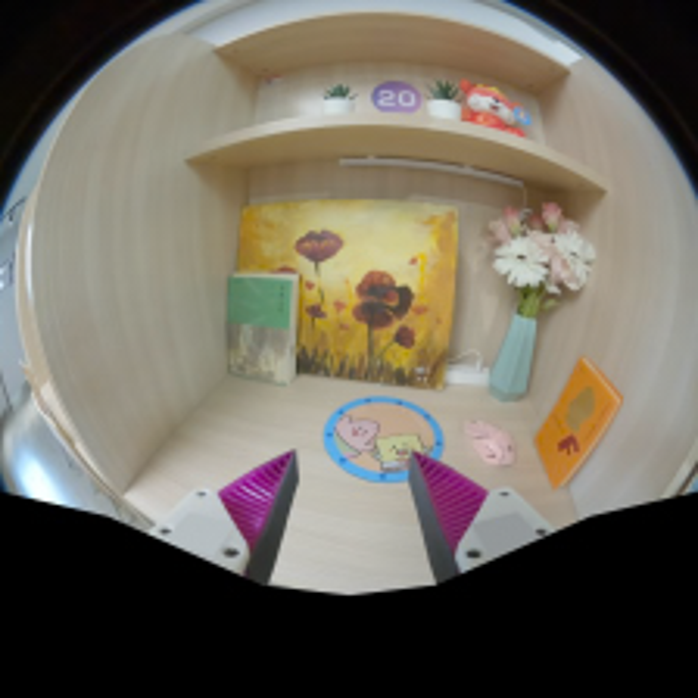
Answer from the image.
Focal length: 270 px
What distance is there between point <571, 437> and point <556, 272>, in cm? They're about 28.8 cm apart.
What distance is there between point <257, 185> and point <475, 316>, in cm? They're about 63.2 cm apart.
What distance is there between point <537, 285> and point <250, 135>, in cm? They're about 55.3 cm apart.
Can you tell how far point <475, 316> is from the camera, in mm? Its depth is about 612 mm.
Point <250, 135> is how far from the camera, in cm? Depth: 31.9 cm.
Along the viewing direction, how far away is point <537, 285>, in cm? 38.8 cm, roughly.
